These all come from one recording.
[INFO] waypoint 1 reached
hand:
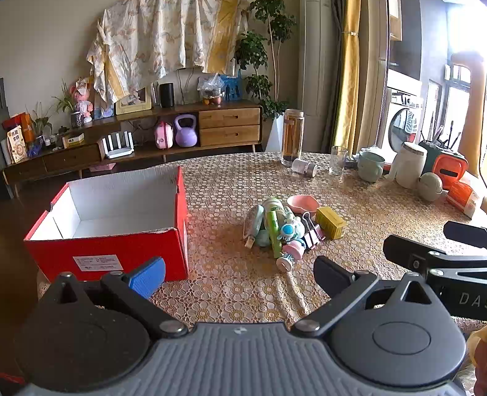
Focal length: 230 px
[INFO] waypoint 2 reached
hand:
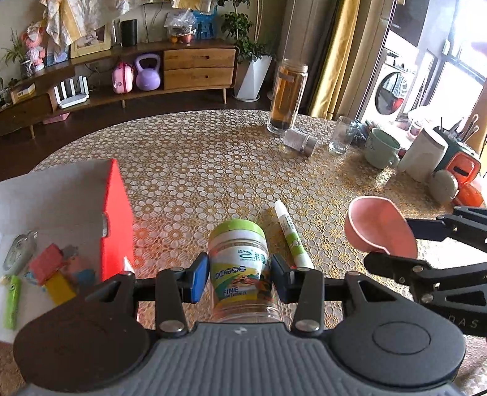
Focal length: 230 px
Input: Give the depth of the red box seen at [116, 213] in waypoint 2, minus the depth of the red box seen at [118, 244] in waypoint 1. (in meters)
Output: -0.05
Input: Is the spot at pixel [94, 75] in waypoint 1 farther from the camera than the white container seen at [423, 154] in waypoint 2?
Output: Yes.
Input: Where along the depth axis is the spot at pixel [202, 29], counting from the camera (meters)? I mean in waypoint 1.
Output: 1.51
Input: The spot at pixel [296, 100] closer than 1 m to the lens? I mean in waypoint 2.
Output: Yes.
